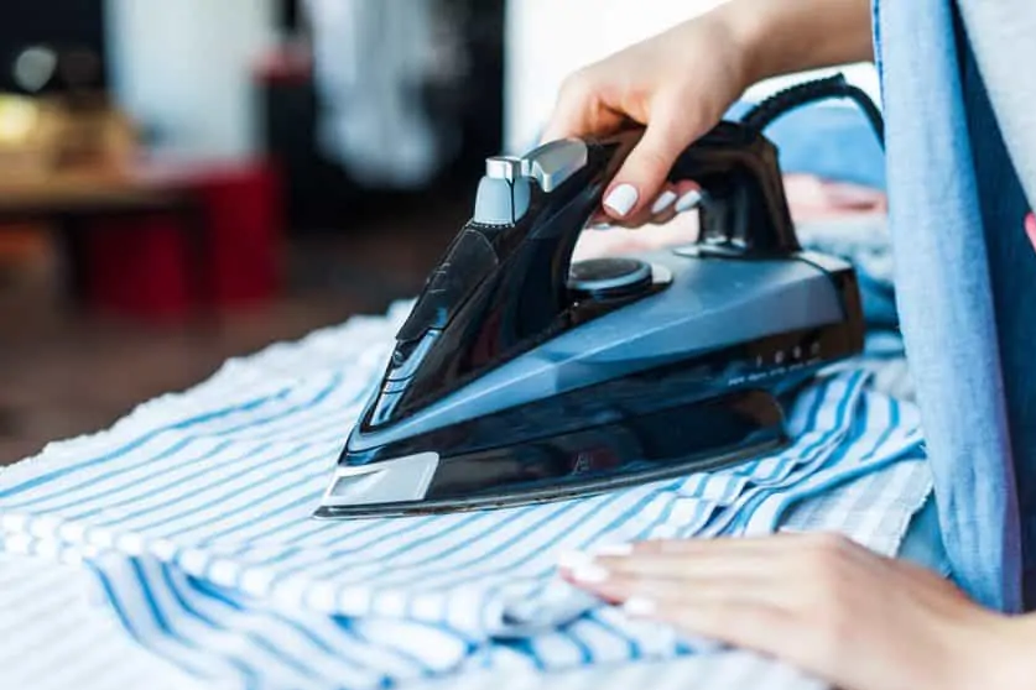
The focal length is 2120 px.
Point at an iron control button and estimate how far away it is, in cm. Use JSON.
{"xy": [609, 276], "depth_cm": 98.4}
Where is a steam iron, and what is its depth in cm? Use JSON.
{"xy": [595, 341], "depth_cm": 94.1}
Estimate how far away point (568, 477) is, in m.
0.91
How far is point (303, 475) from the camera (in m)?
0.92
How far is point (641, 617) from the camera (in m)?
0.80
